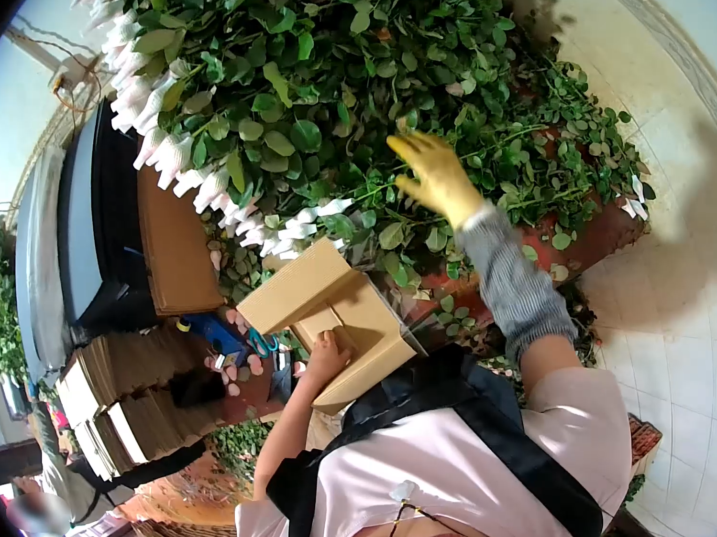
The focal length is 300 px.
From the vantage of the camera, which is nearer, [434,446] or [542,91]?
[434,446]

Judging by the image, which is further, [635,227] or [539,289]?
[635,227]

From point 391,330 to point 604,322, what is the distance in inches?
47.94

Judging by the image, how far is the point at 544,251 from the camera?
63.1cm

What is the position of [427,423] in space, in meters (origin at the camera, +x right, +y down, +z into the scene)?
(0.066, 0.154, 0.257)

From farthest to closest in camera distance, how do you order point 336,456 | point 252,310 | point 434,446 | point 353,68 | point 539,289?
point 252,310, point 353,68, point 539,289, point 336,456, point 434,446

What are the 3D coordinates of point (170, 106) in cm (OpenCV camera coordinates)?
(-24.4, -20.2, 27.4)

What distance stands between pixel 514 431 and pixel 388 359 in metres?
0.31

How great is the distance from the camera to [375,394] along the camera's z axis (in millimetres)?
510

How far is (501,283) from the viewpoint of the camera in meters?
0.39

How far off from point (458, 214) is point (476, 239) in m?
0.05

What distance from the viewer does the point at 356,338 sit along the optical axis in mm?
655

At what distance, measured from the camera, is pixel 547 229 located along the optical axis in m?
0.62

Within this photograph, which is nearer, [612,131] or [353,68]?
[353,68]

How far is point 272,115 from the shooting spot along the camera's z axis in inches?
15.17

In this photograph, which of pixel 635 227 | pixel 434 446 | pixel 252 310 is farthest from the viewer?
pixel 635 227

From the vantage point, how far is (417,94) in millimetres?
478

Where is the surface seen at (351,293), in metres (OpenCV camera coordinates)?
(-0.016, 0.057, 0.663)

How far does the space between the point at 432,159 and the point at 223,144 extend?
324 mm

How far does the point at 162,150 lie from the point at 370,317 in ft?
1.75

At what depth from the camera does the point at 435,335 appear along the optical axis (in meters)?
0.65

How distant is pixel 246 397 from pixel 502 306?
67.6cm

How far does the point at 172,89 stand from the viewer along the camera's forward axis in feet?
0.87
